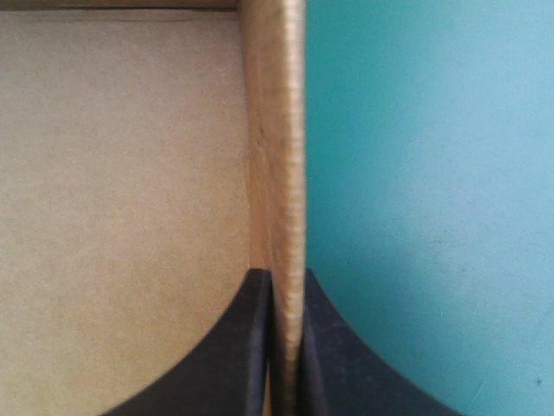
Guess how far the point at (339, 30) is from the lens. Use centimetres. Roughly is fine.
About 43 centimetres.
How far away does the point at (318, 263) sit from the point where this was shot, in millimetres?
Around 382 millimetres.
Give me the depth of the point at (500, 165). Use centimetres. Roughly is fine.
Roughly 35 centimetres.
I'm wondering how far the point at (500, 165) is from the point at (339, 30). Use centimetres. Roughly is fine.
I get 20 centimetres.
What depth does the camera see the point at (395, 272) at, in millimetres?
The point at (395, 272) sits about 357 millimetres away.
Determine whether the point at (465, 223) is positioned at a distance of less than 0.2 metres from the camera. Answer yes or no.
no
